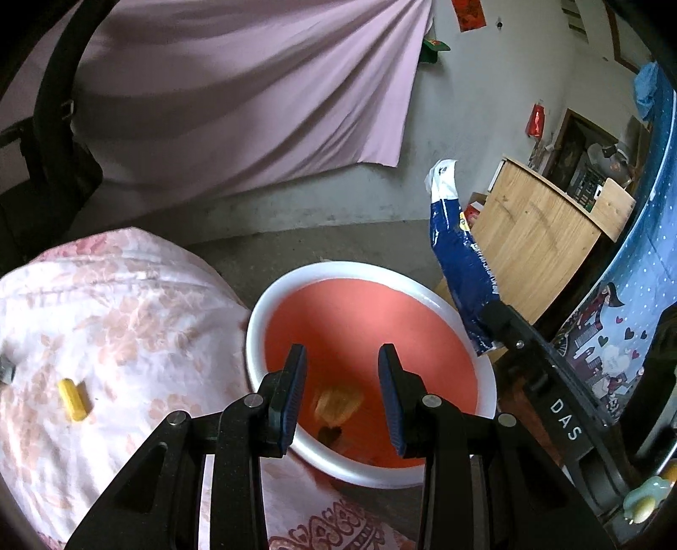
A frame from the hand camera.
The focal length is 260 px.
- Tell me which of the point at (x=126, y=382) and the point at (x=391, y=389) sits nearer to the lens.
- the point at (x=391, y=389)
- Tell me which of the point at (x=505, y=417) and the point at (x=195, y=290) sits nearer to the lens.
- the point at (x=505, y=417)
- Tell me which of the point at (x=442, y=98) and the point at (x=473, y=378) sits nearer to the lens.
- the point at (x=473, y=378)
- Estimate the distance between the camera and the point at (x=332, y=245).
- about 128.3cm
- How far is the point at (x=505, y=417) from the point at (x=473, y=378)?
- about 24.4cm
